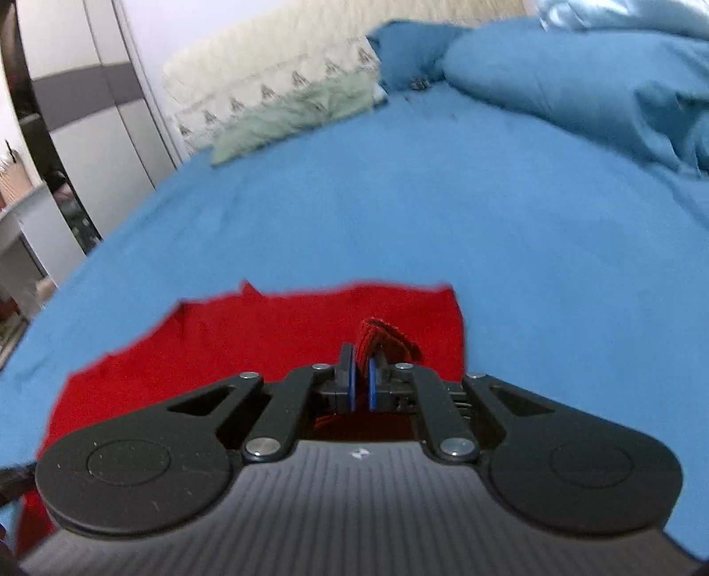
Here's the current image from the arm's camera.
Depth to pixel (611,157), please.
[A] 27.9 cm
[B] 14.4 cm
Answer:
A
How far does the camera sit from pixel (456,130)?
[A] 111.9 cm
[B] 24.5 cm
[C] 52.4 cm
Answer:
C
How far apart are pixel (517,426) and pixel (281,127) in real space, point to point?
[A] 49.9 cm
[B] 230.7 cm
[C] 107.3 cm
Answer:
C
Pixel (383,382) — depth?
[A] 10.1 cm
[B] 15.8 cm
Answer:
A
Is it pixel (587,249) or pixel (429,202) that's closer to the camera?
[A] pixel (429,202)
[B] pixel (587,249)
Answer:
B
